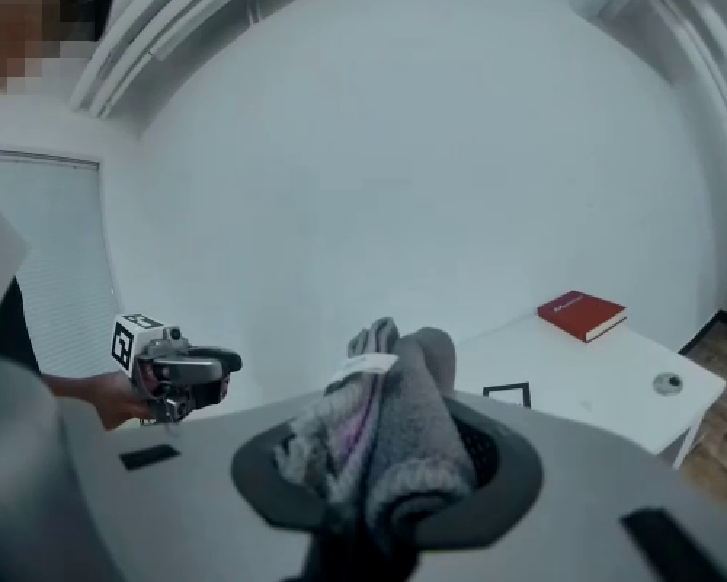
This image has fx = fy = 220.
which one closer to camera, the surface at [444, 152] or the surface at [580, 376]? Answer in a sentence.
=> The closer one is the surface at [580, 376].
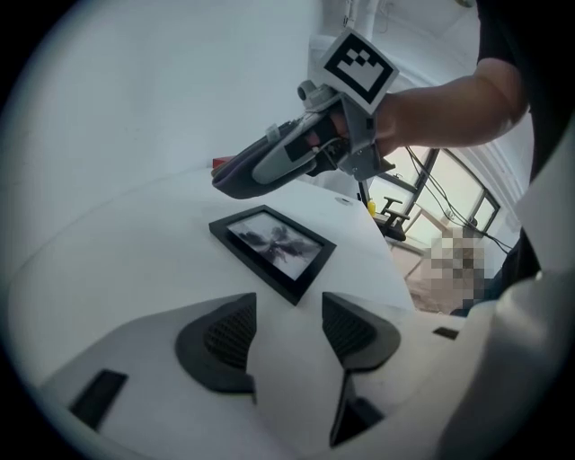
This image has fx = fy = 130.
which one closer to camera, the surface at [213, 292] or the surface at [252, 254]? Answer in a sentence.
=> The closer one is the surface at [213, 292].
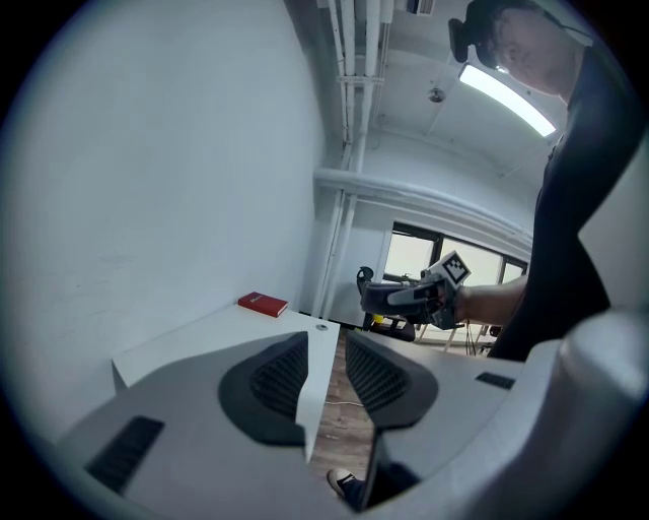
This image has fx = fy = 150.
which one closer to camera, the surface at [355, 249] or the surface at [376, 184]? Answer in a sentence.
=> The closer one is the surface at [376, 184].
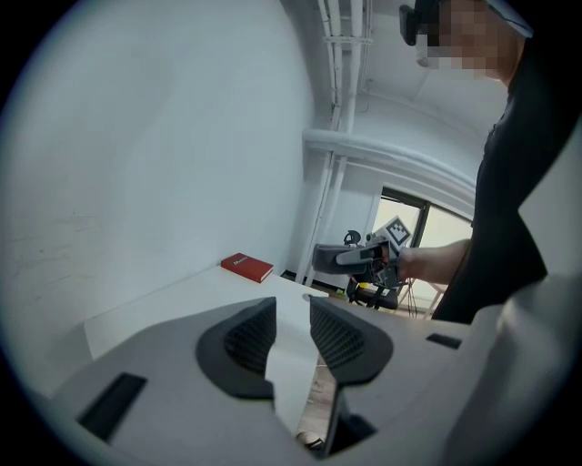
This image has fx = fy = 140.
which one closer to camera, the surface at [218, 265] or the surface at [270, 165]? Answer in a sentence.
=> The closer one is the surface at [218, 265].
